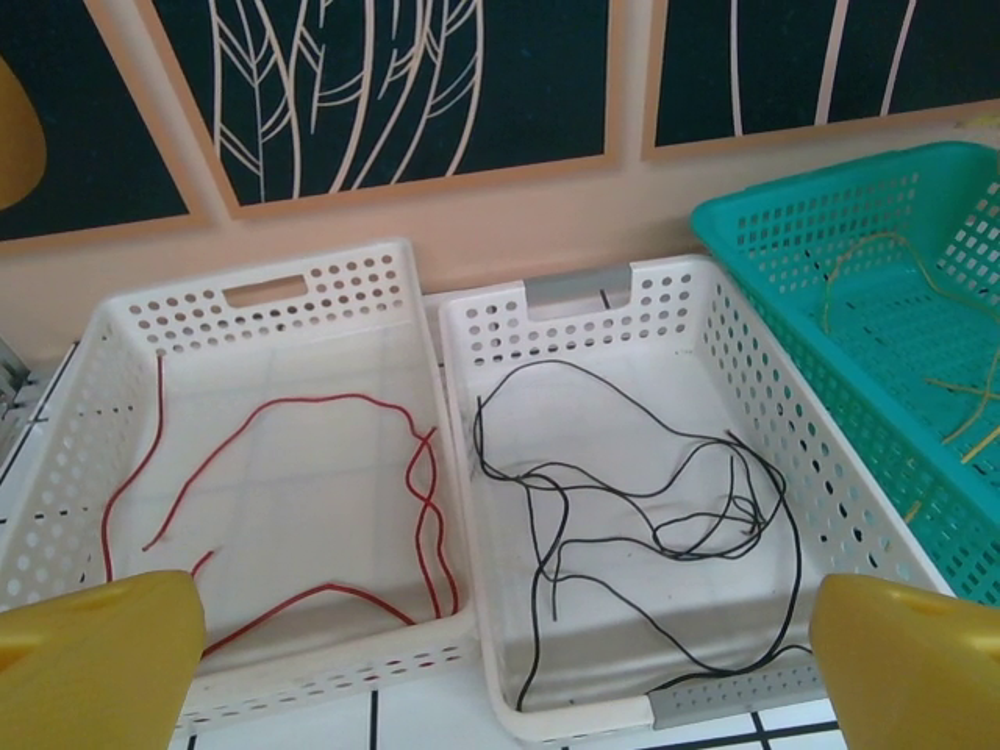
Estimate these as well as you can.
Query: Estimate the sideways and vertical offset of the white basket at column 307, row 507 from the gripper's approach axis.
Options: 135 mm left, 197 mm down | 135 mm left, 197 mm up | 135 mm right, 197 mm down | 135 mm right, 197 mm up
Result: 135 mm left, 197 mm down
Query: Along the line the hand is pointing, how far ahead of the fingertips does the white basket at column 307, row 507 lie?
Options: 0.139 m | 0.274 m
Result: 0.274 m
